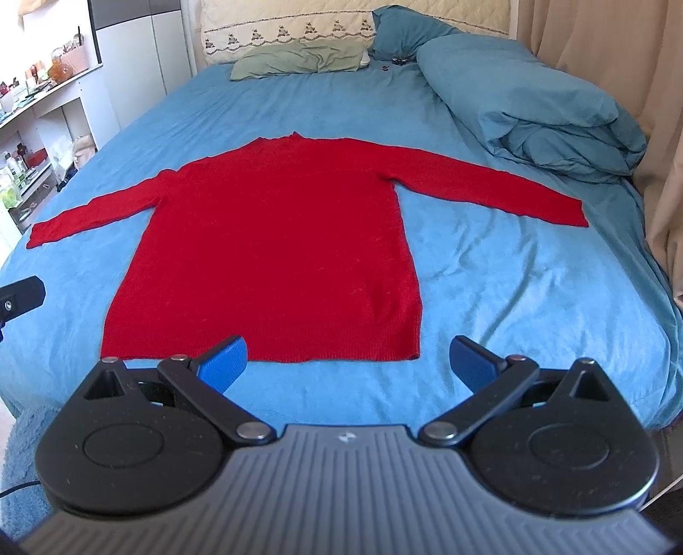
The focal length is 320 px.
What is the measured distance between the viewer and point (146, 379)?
76mm

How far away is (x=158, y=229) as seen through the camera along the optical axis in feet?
1.669

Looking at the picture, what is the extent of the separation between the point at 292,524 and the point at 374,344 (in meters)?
0.324

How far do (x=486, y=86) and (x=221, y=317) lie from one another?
0.763 metres

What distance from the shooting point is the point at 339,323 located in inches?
14.86

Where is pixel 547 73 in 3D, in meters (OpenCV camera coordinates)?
(0.499, -0.497, 0.558)

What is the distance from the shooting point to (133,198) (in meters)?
0.584

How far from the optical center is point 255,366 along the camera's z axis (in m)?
0.338

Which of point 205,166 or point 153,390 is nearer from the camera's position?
point 153,390

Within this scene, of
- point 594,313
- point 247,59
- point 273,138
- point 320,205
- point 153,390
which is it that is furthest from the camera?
point 247,59

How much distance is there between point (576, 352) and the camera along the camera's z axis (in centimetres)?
33.3

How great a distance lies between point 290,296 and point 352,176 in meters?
0.310

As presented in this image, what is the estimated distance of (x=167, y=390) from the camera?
3.06 inches

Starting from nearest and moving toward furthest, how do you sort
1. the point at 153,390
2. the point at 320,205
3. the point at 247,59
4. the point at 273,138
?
1. the point at 153,390
2. the point at 320,205
3. the point at 273,138
4. the point at 247,59

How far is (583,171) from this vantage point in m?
0.594

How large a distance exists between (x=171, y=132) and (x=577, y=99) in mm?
1194

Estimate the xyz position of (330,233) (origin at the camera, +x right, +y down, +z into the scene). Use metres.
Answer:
(-0.026, -0.060, 0.488)

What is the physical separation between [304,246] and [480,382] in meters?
0.393

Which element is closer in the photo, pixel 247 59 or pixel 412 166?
pixel 412 166

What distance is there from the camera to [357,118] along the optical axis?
0.864 meters

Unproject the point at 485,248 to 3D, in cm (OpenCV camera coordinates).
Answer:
(21.6, -3.8, 46.2)

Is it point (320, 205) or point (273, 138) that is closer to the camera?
point (320, 205)

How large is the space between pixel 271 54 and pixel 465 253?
54.66 inches
